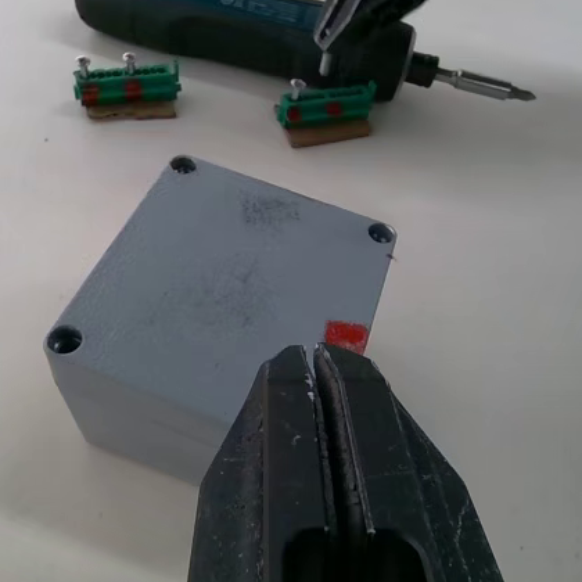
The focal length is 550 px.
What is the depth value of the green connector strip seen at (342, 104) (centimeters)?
23.9
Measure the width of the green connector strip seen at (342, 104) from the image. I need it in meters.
0.015
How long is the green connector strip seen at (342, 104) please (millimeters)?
44
